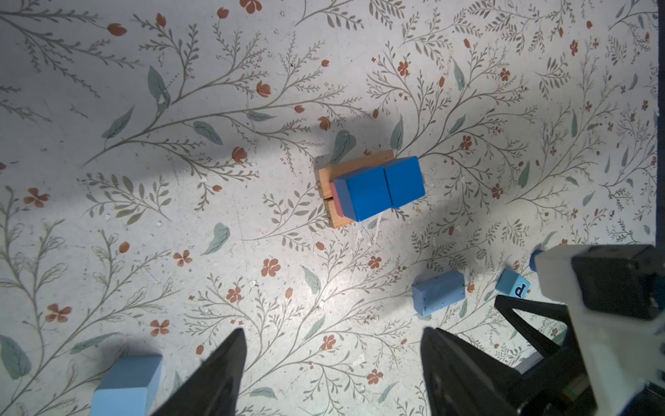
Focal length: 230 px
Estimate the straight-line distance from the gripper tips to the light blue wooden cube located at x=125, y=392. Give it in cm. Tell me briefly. 16.6 centimetres from the fingertips.
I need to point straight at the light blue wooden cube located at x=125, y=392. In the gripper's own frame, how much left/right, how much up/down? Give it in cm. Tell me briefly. Move the gripper 13.9 centimetres left and 8.6 centimetres down.
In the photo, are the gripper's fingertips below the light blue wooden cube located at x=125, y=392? No.
